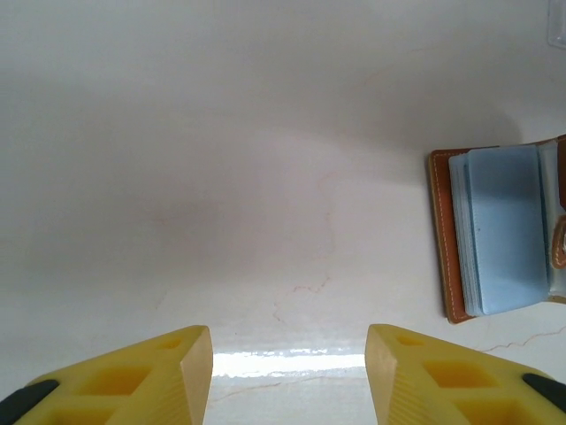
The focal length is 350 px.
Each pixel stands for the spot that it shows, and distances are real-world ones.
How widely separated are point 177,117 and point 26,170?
7.2 cm

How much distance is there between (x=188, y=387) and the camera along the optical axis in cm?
7.4

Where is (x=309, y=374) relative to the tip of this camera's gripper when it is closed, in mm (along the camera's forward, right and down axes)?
(95, 13, 54)

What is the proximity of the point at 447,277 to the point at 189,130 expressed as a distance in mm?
168

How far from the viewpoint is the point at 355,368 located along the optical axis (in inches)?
7.69

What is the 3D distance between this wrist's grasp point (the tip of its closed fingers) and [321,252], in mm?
101

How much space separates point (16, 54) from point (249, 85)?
0.352 feet

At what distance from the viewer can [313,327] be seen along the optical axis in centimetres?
19.0

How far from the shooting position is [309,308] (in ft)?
0.62

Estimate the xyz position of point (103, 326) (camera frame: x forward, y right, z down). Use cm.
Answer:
(16.2, -8.5, 5.4)

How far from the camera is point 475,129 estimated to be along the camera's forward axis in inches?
8.78

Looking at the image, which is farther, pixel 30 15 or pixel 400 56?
pixel 400 56

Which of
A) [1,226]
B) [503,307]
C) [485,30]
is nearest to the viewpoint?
[1,226]

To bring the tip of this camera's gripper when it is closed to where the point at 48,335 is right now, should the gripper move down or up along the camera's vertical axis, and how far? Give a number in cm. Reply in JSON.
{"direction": "down", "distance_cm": 2.1}

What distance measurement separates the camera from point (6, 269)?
153 mm

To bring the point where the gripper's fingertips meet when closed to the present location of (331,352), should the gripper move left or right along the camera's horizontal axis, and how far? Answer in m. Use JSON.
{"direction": "right", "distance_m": 0.025}

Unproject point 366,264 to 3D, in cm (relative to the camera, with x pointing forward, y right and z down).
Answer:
(19.9, 4.8, 3.0)

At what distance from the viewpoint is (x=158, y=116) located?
0.563 ft

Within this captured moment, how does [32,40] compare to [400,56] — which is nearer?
[32,40]

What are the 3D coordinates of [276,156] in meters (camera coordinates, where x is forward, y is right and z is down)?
(0.187, -0.004, -0.030)

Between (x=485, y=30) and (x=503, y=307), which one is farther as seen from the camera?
(x=485, y=30)

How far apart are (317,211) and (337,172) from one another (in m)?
0.03

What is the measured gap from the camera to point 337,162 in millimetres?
196

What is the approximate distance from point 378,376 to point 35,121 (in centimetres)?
17.5

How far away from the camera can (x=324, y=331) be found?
191 mm

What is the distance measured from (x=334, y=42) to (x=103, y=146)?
0.14 meters

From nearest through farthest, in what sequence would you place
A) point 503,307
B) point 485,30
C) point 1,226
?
1. point 1,226
2. point 503,307
3. point 485,30
